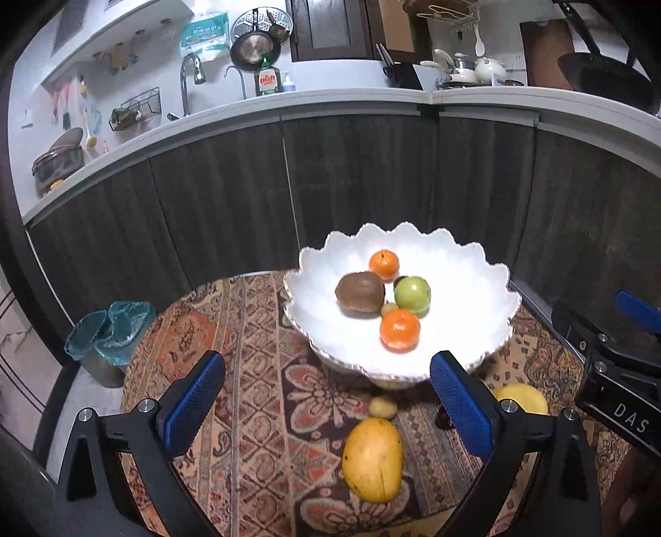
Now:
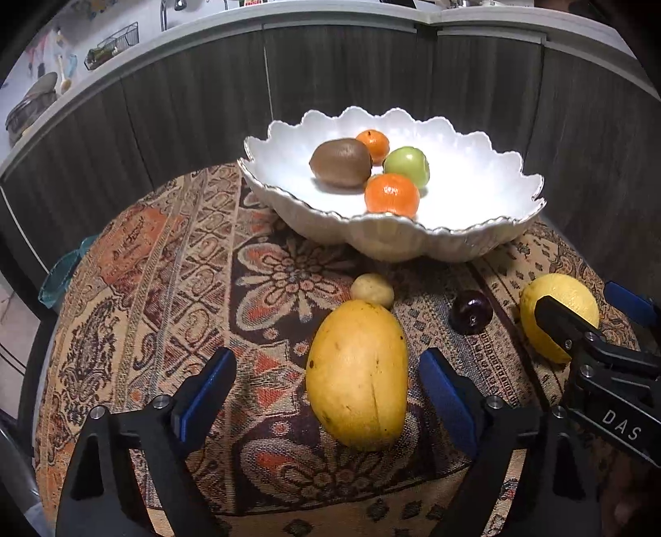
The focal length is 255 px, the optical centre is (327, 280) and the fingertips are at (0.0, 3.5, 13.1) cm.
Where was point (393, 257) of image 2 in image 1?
[398, 388]
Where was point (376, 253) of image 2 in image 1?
[386, 387]
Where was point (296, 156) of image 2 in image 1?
[323, 282]
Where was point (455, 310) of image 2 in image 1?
[440, 414]
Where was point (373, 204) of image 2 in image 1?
[385, 339]
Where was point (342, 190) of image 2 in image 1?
[362, 315]
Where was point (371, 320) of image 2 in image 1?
[381, 434]
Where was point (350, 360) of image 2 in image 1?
[368, 457]
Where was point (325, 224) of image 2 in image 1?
[353, 371]
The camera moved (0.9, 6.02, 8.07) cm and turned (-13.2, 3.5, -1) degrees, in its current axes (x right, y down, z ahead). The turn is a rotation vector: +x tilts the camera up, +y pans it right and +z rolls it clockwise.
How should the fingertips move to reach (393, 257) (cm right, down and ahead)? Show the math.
Match in image 1: (398, 388)
Lens distortion: too large to triangulate
Estimated depth ≈ 14.4 cm
Right of the camera = (x - centre x) × depth / focal length = (393 - 327) × 14.4 / 255 = 3.7 cm
Down from the camera = (y - centre y) × depth / focal length = (257 - 280) × 14.4 / 255 = -1.3 cm
From the fingertips = (right, down, depth) - fingertips = (3.7, -1.3, 14.4) - (0.0, 3.5, 13.1) = (3.7, -4.8, 1.3) cm
Is that point where the fingertips would close? no
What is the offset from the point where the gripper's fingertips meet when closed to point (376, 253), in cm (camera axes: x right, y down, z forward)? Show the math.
Match in image 1: (386, 387)
Lens distortion: too large to triangulate
Estimated depth ≈ 14.2 cm
Right of the camera = (x - centre x) × depth / focal length = (376 - 327) × 14.2 / 255 = 2.7 cm
Down from the camera = (y - centre y) × depth / focal length = (253 - 280) × 14.2 / 255 = -1.5 cm
From the fingertips = (right, down, depth) - fingertips = (2.7, -1.5, 14.2) - (0.0, 3.5, 13.1) = (2.7, -5.0, 1.1) cm
Is that point where the fingertips would close? no
